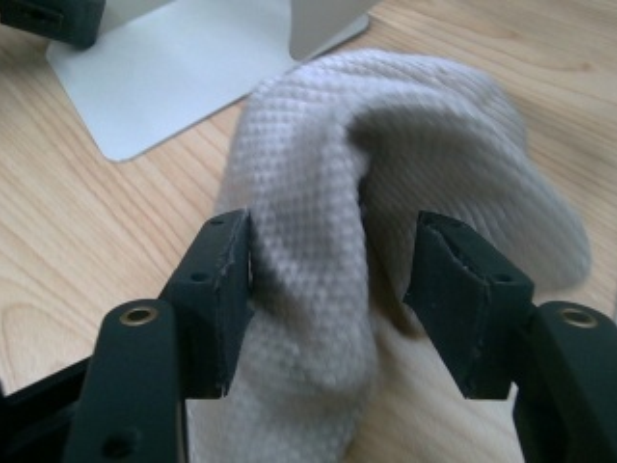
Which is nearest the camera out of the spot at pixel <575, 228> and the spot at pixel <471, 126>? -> spot at pixel <471, 126>
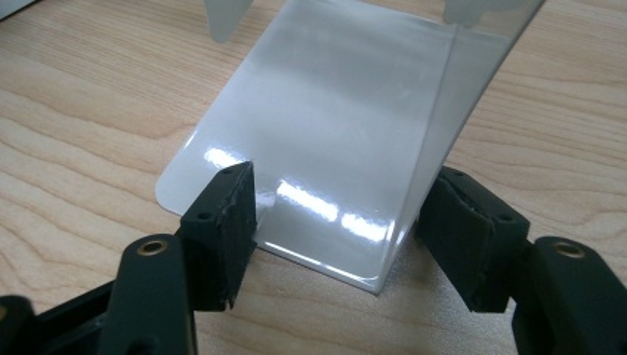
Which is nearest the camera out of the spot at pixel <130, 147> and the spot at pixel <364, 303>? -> spot at pixel <364, 303>
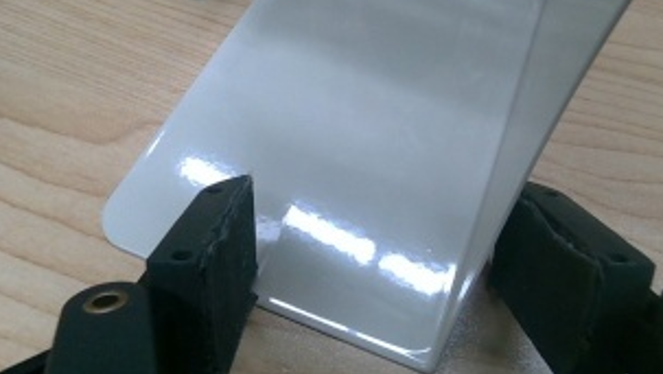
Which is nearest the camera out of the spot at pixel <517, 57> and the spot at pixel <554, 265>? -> spot at pixel <554, 265>
